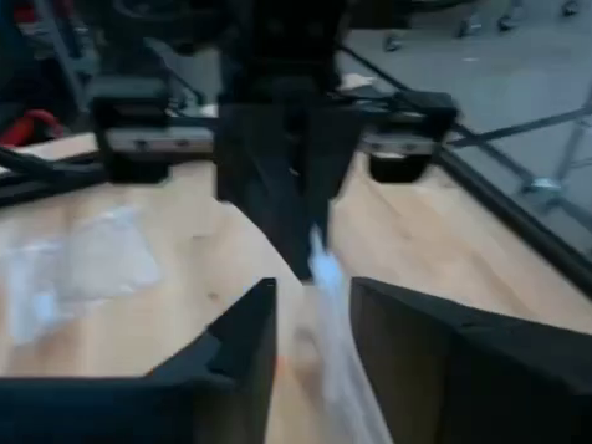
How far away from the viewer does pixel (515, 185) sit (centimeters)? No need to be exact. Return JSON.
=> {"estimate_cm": 163}
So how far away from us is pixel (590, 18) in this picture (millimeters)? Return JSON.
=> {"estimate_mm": 2996}
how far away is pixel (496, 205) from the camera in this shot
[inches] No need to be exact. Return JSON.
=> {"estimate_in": 18}
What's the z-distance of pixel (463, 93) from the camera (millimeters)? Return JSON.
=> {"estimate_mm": 2286}
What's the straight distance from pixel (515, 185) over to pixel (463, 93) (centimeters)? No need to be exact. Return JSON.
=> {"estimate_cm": 87}
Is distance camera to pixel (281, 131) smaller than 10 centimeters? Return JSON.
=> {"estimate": false}
